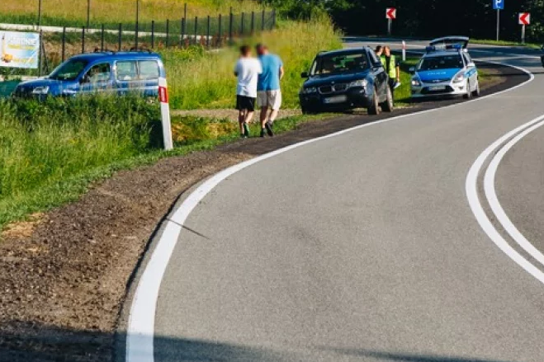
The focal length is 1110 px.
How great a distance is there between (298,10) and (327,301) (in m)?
51.1

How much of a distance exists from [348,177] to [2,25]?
116ft

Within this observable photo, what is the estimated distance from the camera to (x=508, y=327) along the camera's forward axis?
7.47m

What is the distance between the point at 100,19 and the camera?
53.0 metres

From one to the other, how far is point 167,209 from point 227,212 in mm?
691

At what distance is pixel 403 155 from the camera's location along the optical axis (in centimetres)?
1768

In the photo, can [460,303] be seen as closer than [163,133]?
Yes

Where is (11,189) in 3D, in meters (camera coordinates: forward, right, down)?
(15.25, -3.52, 0.11)

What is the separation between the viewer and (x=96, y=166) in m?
17.4

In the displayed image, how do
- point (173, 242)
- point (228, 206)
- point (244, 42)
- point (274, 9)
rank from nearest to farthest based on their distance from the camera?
1. point (173, 242)
2. point (228, 206)
3. point (244, 42)
4. point (274, 9)

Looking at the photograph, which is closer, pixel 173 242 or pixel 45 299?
pixel 45 299

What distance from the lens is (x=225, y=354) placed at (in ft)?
22.1

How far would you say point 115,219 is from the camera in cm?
1135

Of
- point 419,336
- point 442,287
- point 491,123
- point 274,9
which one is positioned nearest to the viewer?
point 419,336

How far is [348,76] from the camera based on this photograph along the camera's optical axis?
2613 cm

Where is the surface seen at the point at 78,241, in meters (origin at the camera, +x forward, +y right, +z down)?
(10.15, -1.74, 0.54)

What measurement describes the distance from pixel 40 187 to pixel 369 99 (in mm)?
12735

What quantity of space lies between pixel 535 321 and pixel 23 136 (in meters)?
12.4

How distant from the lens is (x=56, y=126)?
64.9 feet

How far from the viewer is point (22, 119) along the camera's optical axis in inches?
810

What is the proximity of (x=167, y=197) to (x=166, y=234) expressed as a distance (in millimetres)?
2341

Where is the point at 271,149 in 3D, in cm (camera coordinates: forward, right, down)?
(1809, -1, -51)

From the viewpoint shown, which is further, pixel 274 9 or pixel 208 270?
pixel 274 9
